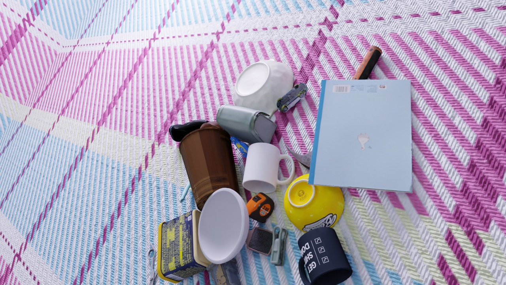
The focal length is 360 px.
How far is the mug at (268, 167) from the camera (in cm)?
80.2
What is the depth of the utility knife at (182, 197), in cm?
90.6
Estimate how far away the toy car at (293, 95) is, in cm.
89.0
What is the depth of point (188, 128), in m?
1.03
